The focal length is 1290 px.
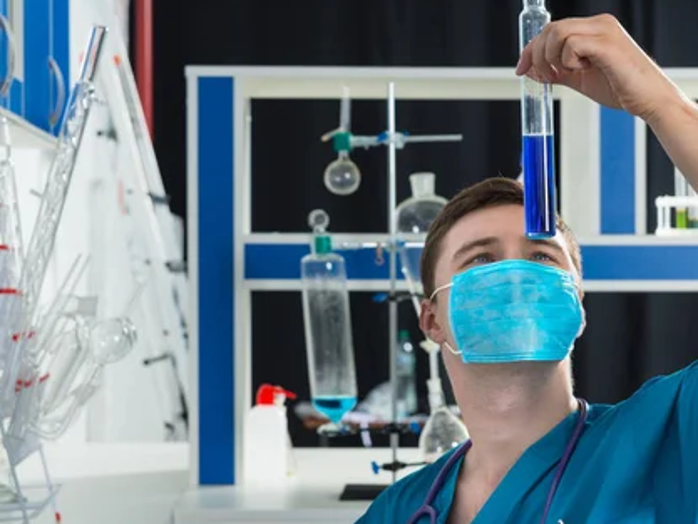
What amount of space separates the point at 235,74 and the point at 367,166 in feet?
7.84

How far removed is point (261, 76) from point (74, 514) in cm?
97

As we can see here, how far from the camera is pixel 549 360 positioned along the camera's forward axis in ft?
4.97

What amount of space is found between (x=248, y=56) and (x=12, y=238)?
2742 millimetres

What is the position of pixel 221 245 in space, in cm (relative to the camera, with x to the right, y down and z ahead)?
(-26, -3, 269)

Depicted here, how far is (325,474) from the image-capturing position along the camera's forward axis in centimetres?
282

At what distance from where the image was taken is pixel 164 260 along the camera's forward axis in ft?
14.6

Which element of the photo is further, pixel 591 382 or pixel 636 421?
pixel 591 382

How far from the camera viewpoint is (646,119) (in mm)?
1226

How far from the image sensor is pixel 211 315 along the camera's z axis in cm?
268

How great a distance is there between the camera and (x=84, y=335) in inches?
97.5

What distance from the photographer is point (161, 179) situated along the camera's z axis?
5.03 metres

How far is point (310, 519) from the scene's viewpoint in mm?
2404

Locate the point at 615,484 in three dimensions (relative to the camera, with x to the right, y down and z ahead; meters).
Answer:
(0.29, 0.24, 1.40)

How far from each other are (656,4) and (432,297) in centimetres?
375

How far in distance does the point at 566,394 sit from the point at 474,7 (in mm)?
3704

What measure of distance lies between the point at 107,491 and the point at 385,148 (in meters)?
2.40

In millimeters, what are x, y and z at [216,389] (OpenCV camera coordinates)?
(-277, 266, 2693)

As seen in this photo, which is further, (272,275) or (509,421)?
(272,275)

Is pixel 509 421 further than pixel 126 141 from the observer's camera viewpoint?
No

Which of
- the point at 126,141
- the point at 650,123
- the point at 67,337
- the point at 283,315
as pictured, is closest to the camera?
the point at 650,123

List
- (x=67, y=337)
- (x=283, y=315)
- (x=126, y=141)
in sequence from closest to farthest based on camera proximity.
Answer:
(x=67, y=337) < (x=126, y=141) < (x=283, y=315)

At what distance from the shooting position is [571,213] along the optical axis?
9.50ft
